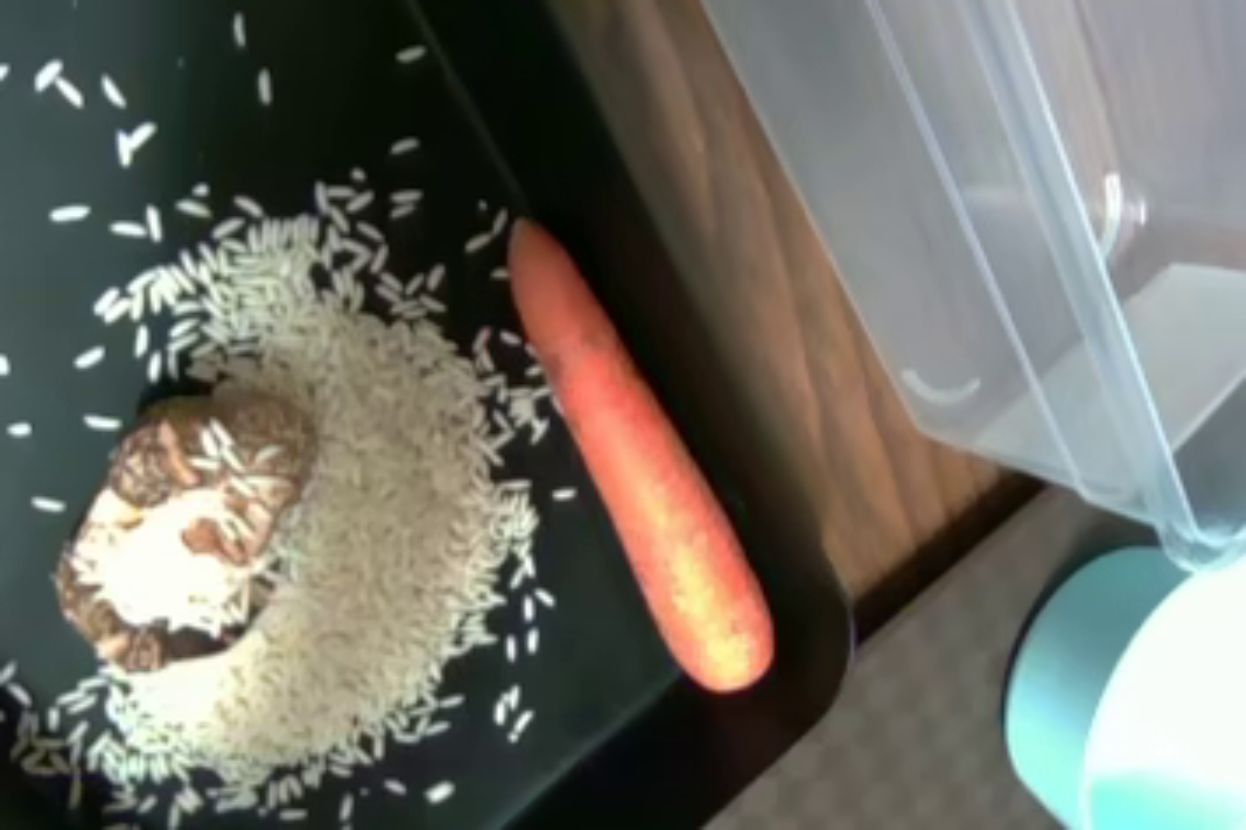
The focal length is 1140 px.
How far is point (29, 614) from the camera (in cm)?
24.1
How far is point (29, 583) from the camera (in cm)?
23.9
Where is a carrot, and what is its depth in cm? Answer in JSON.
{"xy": [677, 537], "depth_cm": 28.7}
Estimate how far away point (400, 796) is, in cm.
29.6
